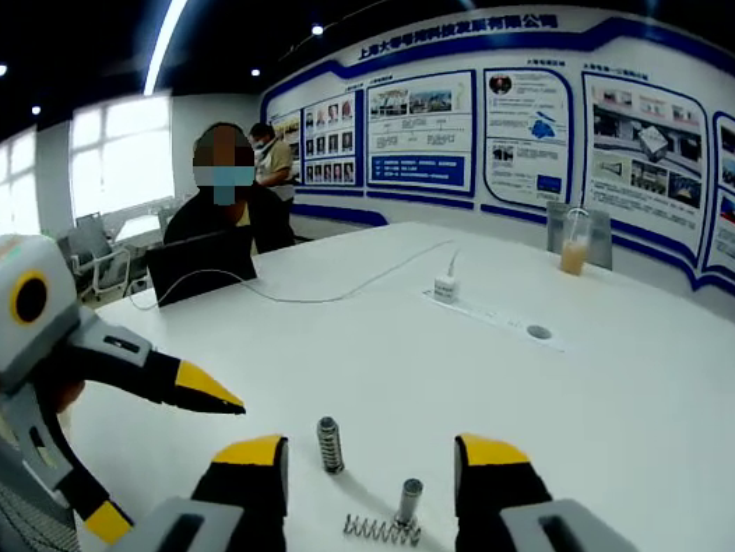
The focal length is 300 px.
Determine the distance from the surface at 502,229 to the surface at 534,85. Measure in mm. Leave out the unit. 1163
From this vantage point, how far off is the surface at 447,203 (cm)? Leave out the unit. 235.7
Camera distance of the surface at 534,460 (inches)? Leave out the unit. 7.3
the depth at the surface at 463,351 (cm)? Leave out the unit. 34.9
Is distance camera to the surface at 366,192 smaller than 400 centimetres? Yes.
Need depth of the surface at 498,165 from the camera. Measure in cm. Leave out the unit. 193.5
